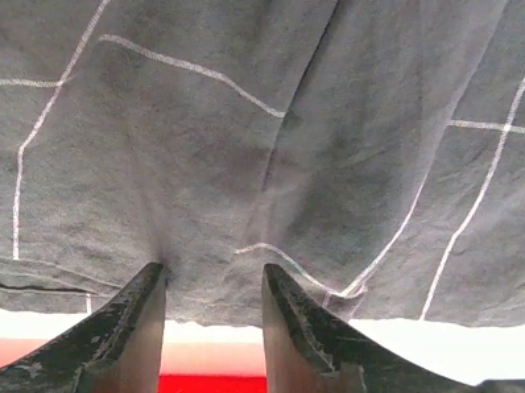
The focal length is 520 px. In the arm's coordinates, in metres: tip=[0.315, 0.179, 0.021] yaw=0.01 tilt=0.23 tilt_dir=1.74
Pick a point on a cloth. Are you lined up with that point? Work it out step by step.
Cloth: pixel (370, 94)
Where the gripper would land: (211, 270)
Offset right in the image ≈ 0.035 m
Offset up in the image ≈ 0.057 m
Image right, in the arm's axes = (cos(yaw), sin(yaw)) = (cos(0.01), sin(0.01)) = (1.000, 0.010)
Image up, in the arm's axes = (-sin(yaw), cos(yaw)) = (-0.010, 1.000)
Move = offset right × image right + offset up × image up = 0.035 × (1.000, 0.010) + 0.057 × (-0.010, 1.000) = (0.034, 0.057) m
Target = tip + move = (0.315, 0.179) + (0.034, 0.057) = (0.349, 0.236) m
Distance to move = √(0.034² + 0.057²) = 0.066 m
Lined up (within 0.02 m)? 0.066 ≥ 0.02, so no
